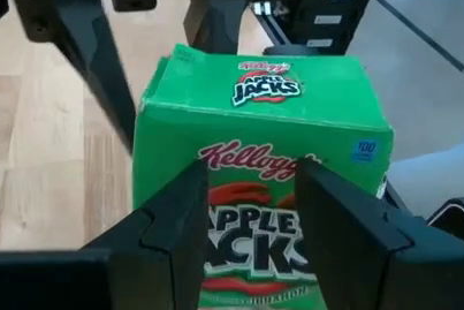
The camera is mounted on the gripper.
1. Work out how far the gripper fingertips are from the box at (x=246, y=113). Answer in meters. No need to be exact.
0.02 meters
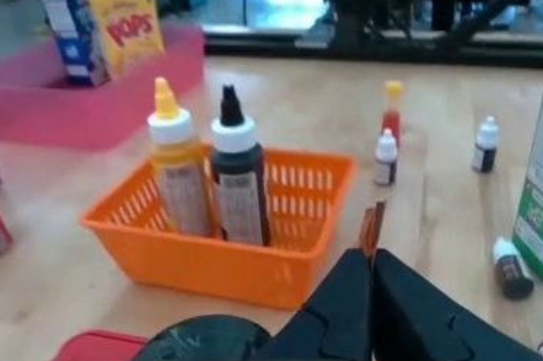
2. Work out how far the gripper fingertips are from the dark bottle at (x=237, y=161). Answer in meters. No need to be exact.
0.20 meters
